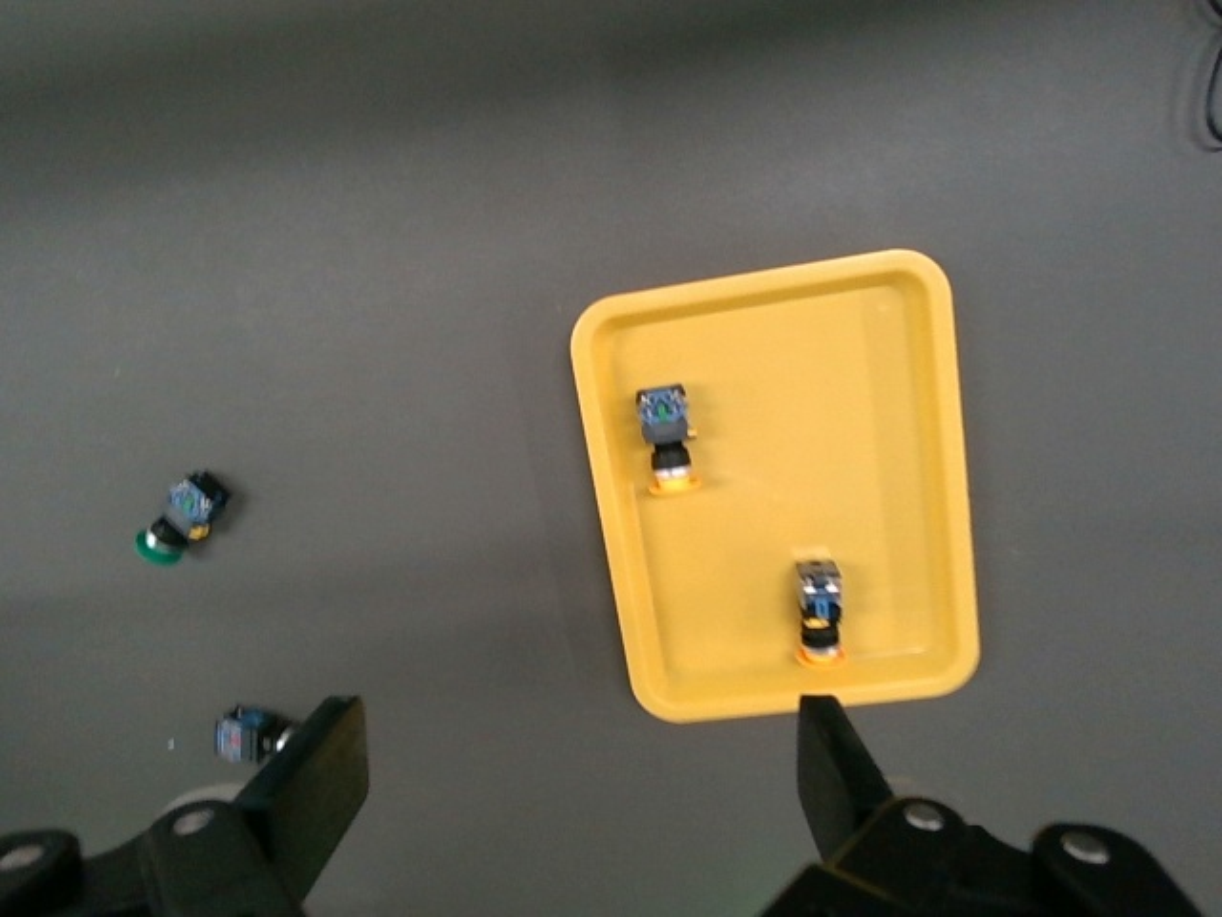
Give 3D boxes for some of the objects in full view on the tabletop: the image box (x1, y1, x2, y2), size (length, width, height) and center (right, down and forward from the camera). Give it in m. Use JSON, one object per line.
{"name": "yellow tray", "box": [571, 250, 980, 720], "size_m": [0.329, 0.263, 0.029], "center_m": [0.125, 0.030, 0.552]}

